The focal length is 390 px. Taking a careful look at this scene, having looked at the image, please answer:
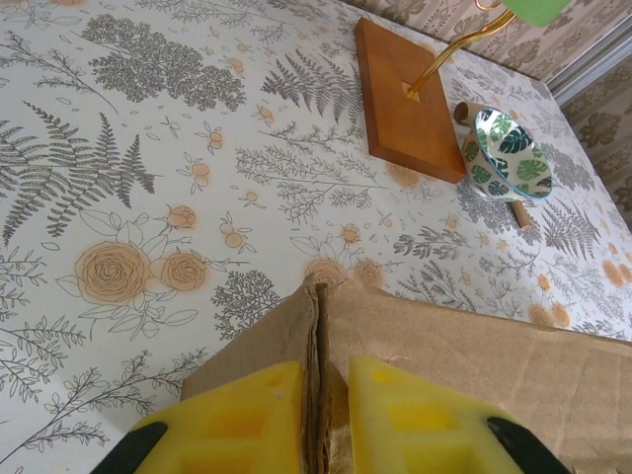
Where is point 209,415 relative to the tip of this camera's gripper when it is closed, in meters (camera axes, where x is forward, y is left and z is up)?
(-0.025, 0.022, 0.002)

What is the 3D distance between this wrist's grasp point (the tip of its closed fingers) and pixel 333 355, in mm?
11

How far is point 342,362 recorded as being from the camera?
0.105 m

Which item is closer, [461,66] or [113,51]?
[113,51]

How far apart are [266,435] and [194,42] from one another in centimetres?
36.8

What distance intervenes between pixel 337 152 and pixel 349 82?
113mm

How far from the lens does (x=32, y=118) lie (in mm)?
246

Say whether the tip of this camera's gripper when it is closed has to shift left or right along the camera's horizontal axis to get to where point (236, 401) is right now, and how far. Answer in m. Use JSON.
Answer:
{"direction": "left", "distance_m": 0.017}

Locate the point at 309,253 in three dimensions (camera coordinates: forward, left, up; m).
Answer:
(0.303, 0.008, -0.012)

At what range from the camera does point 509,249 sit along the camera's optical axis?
17.18 inches

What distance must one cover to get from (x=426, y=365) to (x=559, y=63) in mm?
827

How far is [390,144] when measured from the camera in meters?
0.388

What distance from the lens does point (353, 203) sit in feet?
1.150

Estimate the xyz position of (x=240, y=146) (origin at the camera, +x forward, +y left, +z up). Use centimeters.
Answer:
(31.8, 6.5, 7.5)

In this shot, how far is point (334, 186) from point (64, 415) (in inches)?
9.89

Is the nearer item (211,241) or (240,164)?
(211,241)

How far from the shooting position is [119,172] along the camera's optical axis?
25.8 cm

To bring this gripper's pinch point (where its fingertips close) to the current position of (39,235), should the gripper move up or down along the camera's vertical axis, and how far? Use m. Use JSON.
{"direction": "up", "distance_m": 0.036}

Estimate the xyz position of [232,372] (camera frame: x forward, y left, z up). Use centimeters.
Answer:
(14.8, 3.3, -5.2)

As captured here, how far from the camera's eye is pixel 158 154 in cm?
27.8

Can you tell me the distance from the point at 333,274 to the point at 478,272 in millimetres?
176

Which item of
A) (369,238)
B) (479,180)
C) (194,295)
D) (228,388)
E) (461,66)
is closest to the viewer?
(228,388)

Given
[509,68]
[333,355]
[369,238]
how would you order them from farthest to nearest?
[509,68], [369,238], [333,355]

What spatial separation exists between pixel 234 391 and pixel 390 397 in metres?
0.030

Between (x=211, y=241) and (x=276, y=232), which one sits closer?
(x=211, y=241)

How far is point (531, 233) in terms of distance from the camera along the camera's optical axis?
1.560 feet

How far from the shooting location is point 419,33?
57.9 cm
